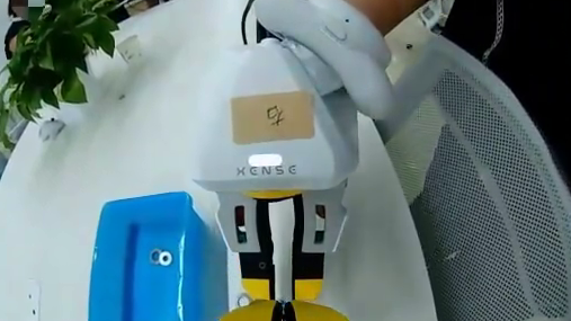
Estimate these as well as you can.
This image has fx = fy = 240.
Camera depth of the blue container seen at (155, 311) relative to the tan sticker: farther.
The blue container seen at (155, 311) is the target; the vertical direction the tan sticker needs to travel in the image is down.
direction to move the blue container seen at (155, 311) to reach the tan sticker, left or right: right
